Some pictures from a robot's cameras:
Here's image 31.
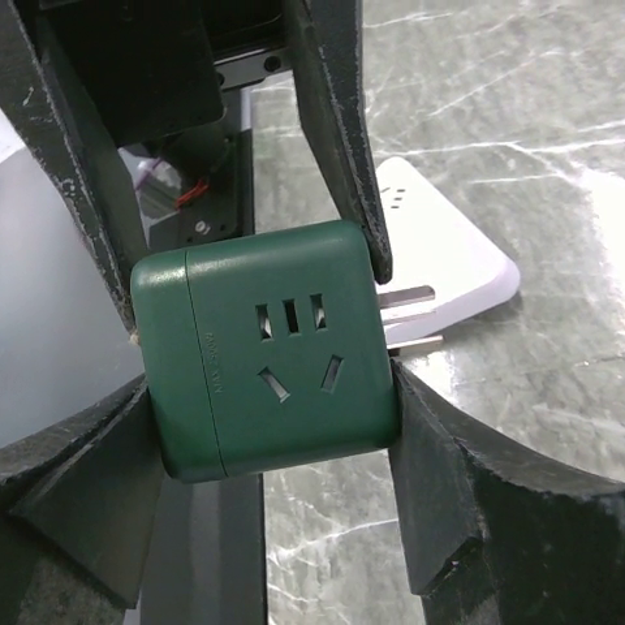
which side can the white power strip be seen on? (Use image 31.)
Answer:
right
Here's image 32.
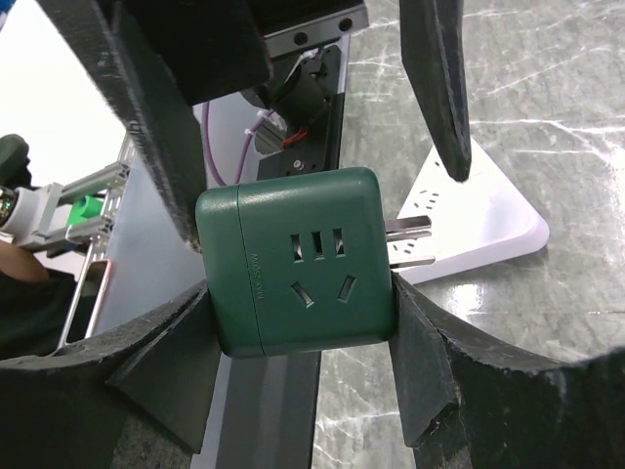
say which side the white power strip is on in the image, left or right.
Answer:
right
